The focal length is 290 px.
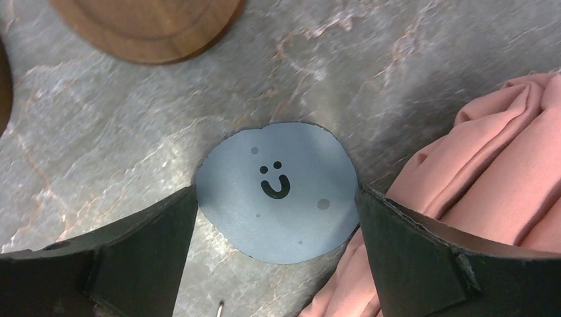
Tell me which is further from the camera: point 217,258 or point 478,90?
point 217,258

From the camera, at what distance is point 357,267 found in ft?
0.475

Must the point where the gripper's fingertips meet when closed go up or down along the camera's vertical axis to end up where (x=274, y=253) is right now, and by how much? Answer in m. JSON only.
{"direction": "down", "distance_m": 0.038}

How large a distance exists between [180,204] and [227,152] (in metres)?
0.036

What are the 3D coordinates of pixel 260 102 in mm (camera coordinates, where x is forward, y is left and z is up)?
(139, 9, 28)

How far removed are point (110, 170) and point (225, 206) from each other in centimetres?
6.3

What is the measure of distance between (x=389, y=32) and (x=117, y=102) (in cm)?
13.3

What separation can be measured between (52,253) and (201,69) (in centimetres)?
9.7

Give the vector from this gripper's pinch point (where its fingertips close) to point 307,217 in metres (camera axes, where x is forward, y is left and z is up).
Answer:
(0.008, -0.017, -0.015)

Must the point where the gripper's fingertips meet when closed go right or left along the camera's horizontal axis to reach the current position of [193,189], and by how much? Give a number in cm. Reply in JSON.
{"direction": "left", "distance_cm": 4.1}

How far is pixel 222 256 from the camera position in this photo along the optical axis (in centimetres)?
16.7

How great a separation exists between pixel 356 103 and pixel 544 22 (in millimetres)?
92

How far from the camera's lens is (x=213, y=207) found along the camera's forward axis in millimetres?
156

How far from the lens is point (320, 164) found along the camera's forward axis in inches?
5.84

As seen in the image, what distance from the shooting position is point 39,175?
14.9cm

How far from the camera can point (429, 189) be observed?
115 millimetres

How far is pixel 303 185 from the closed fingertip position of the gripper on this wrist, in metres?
0.015

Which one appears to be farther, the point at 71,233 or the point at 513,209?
the point at 71,233

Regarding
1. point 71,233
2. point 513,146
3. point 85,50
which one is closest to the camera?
point 513,146

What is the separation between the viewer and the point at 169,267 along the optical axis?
111mm

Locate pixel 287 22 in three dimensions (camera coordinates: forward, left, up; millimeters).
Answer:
(128, -4, 62)

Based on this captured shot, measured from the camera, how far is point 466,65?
0.136 metres

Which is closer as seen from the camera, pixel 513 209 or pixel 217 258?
pixel 513 209

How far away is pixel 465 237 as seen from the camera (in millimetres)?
81

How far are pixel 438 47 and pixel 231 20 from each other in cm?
9.6

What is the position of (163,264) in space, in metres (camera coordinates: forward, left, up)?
(0.106, 0.043, -0.039)

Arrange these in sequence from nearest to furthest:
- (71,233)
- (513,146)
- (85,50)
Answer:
(513,146) < (85,50) < (71,233)
